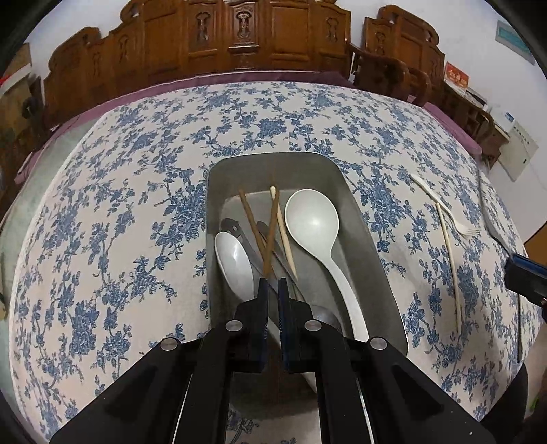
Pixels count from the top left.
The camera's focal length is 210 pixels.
Question: Quick one: the smaller white spoon at (234, 256) or the blue-flowered tablecloth at (113, 191), which is farther out from the camera?
Answer: blue-flowered tablecloth

Question: Which one is farther, camera-wise: the grey metal tray at (360, 255) or the brown chopstick at (270, 236)?
Answer: brown chopstick

Question: What distance separates the large white ladle-like spoon at (313, 219) from the smaller white spoon at (234, 256)? In centimeters, please. A rough figure will do.
Answer: 8

Question: Say how far the blue-flowered tablecloth at (113, 191) is from the grey metal tray at (360, 255). In centimeters, please. A rough figure will do.
Answer: 32

Question: Which one's further back, pixel (263, 128) or pixel (441, 320)?
Answer: pixel (263, 128)

